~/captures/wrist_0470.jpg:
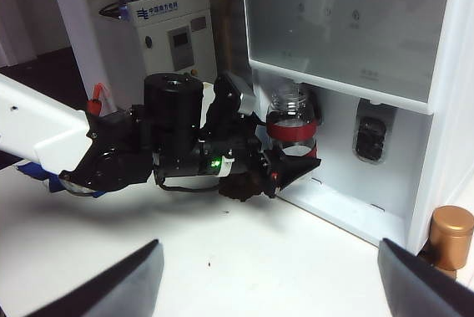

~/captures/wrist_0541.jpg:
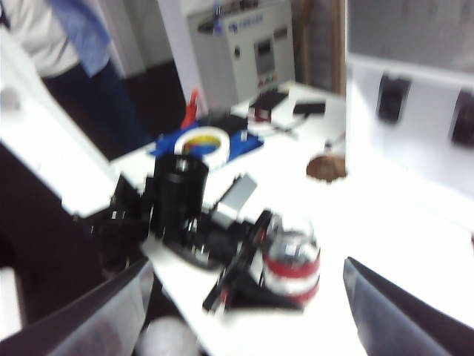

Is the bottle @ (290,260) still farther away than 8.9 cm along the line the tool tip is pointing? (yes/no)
yes
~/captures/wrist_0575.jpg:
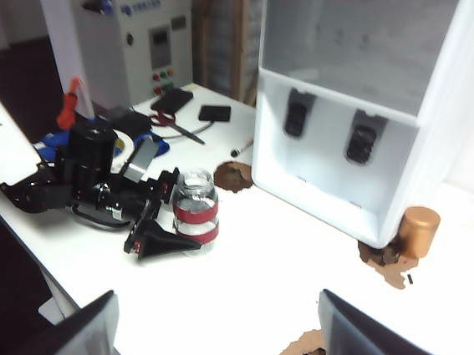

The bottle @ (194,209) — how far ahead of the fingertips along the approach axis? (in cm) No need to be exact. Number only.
36
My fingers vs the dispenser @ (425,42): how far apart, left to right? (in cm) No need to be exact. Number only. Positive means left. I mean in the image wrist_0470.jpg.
-14
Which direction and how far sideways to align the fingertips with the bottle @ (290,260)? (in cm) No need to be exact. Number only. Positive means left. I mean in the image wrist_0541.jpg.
-6
